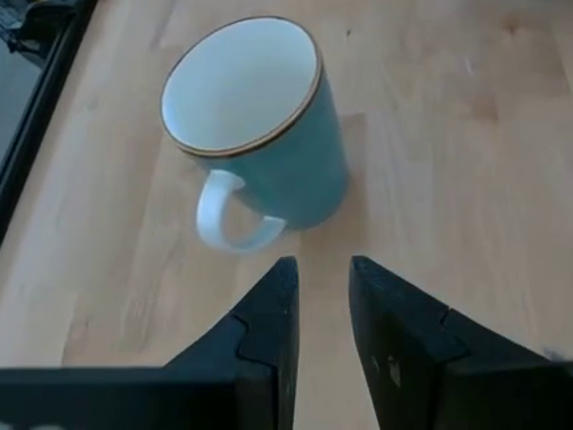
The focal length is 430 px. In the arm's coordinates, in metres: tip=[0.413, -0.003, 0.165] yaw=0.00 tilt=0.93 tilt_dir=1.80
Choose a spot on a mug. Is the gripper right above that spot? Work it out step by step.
Mug: pixel (247, 109)
Going straight down, the gripper lands at: (386, 374)
Error right in the picture ≈ -0.043 m
Error up in the picture ≈ 0.109 m
Picture right, in the arm's axes = (cos(yaw), sin(yaw)) = (cos(0.00), sin(0.00)) = (1.000, 0.000)
Picture up, in the arm's axes = (-sin(yaw), cos(yaw)) = (0.000, 1.000)
Move = error right × picture right + error up × picture up = -0.043 × (1.000, 0.000) + 0.109 × (0.000, 1.000) = (-0.043, 0.109) m
Goal = tip + move = (0.413, -0.003) + (-0.043, 0.109) = (0.370, 0.106) m
Distance to move = √((-0.043)² + 0.109²) = 0.117 m
Lined up (within 0.02 m)? 0.117 ≥ 0.02, so no
